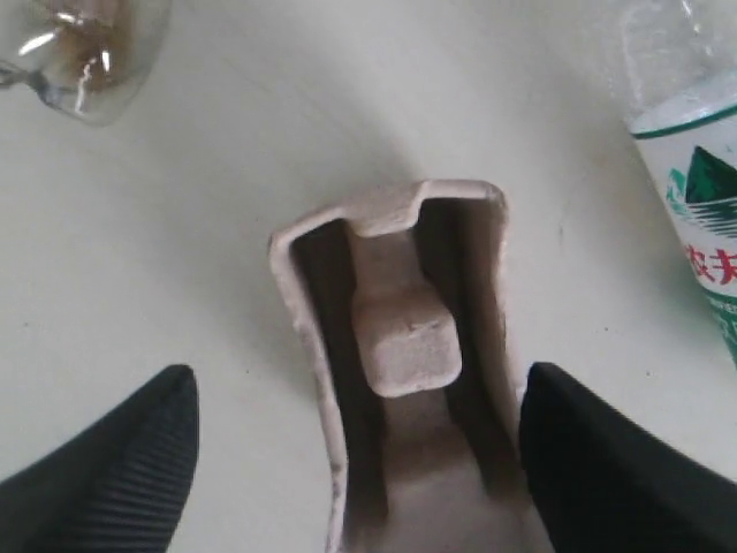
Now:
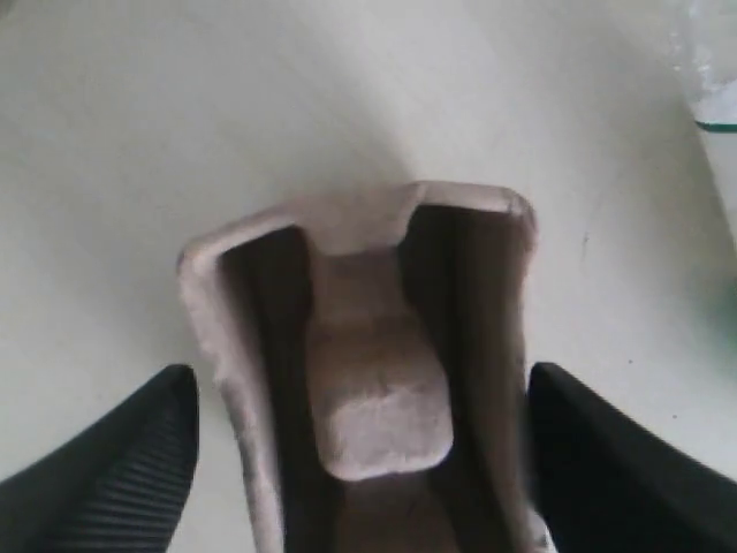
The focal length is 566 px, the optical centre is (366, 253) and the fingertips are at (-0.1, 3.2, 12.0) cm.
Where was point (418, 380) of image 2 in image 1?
[434, 320]
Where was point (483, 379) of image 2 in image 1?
[484, 329]
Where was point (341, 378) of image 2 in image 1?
[379, 322]
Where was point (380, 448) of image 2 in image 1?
[410, 371]
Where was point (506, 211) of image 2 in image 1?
[485, 197]
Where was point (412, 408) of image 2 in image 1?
[431, 340]
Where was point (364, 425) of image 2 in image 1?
[398, 355]
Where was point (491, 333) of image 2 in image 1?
[485, 290]
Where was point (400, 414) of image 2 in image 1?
[422, 345]
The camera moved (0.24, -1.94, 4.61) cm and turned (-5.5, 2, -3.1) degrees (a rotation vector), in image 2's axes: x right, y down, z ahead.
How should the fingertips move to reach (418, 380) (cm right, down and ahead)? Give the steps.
Match in image 1: (434, 320)
Lens distortion: small
Corrected for the turn = (434, 320) rotated by (5.5, -2, 3.1) degrees = (411, 268)
Parallax in y = 268 - 380 = -112 px
Pixels from centre = 268 - 253 = 15 px
Depth = (focal length * move down - pixels from centre * move ahead) / parallax = (566 * (-1.94) - 15 * 4.61) / (-112) = (-1098.04 - 69.15) / (-112) = -1167.19 / (-112) = 10.4 cm
Right of the camera = (x - centre x) * depth / focal length = (418 - 366) * 10.4 / 566 = 1.0 cm
Down from the camera = (y - centre y) * depth / focal length = (380 - 253) * 10.4 / 566 = 2.3 cm
From the fingertips = (right, down, depth) - fingertips = (1.0, 2.3, 10.4) - (-0.1, 3.2, 12.0) = (1.1, -0.9, -1.6) cm
If I closed now, would that point be between the fingertips? maybe
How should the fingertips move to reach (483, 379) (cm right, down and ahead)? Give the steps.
Match in image 1: (484, 329)
Lens distortion: small
Corrected for the turn = (484, 329) rotated by (5.5, -2, 3.1) degrees = (460, 280)
Parallax in y = 280 - 379 = -99 px
Pixels from centre = 280 - 253 = 27 px
Depth = (focal length * move down - pixels from centre * move ahead) / parallax = (566 * (-1.94) - 27 * 4.61) / (-99) = (-1098.04 - 124.47) / (-99) = -1222.51 / (-99) = 12.3 cm
Right of the camera = (x - centre x) * depth / focal length = (483 - 366) * 12.3 / 566 = 2.5 cm
Down from the camera = (y - centre y) * depth / focal length = (379 - 253) * 12.3 / 566 = 2.7 cm
From the fingertips = (right, down, depth) - fingertips = (2.5, 2.7, 12.3) - (-0.1, 3.2, 12.0) = (2.6, -0.5, 0.3) cm
If I closed now, would that point be between the fingertips? maybe
